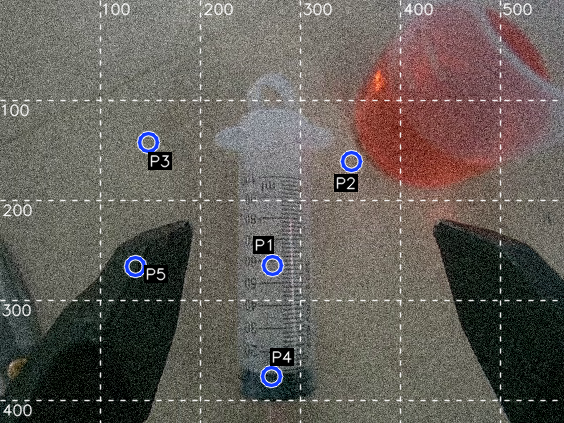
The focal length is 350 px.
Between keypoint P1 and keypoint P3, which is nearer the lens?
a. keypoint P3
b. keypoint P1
b. keypoint P1
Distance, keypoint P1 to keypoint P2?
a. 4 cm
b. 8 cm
b. 8 cm
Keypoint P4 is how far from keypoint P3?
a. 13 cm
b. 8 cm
a. 13 cm
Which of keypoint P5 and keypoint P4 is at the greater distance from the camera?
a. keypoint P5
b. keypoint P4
b. keypoint P4
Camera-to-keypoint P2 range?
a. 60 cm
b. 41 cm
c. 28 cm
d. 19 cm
d. 19 cm
